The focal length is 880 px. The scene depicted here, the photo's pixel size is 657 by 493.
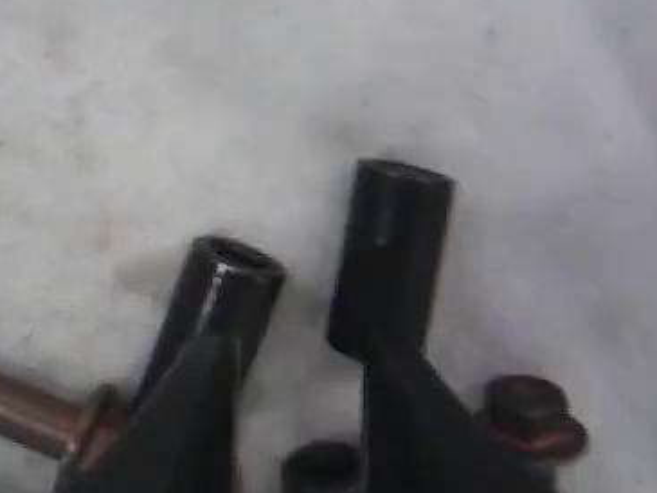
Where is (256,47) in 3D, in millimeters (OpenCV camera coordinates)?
(-13, -37, 160)

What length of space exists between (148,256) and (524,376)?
75 millimetres

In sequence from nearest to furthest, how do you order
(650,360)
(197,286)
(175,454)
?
1. (175,454)
2. (197,286)
3. (650,360)

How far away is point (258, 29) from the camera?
0.159m

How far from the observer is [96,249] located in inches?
6.53

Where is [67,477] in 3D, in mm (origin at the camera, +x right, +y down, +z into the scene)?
(-45, 40, 158)

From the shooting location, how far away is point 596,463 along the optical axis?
18.0 cm

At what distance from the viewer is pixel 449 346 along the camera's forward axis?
17.3 centimetres

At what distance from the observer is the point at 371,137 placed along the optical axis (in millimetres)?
164

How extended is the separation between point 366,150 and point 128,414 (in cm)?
6.5

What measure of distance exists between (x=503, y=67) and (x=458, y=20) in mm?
12

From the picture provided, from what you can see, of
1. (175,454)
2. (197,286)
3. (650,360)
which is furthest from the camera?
(650,360)

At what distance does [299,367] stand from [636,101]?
3.18 inches

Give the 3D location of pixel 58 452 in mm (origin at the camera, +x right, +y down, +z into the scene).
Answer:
(-48, 36, 160)

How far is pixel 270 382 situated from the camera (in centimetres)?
17.3

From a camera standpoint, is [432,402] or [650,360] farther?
[650,360]

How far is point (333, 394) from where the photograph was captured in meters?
0.174

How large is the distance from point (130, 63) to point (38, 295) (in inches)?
1.85

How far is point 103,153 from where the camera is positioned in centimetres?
16.2

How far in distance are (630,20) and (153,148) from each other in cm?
9.1

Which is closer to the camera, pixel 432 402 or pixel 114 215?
pixel 432 402

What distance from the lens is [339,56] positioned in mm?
161
